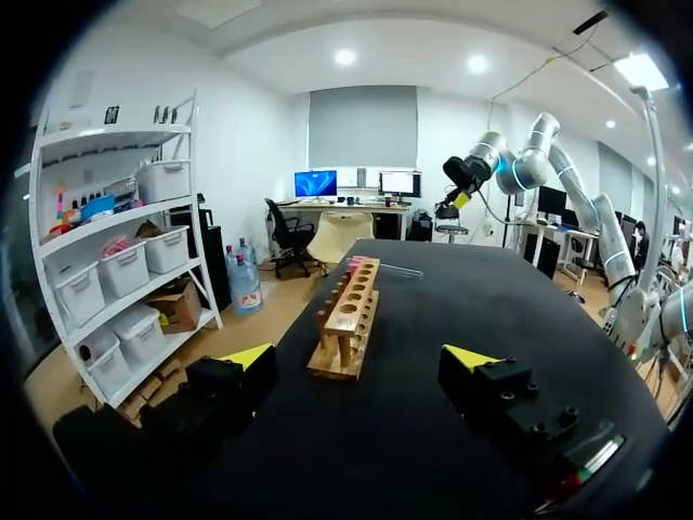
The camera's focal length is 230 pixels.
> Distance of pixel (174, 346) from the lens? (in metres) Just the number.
1.01
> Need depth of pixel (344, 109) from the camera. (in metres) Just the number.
2.58
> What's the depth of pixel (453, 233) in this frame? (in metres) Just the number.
2.22
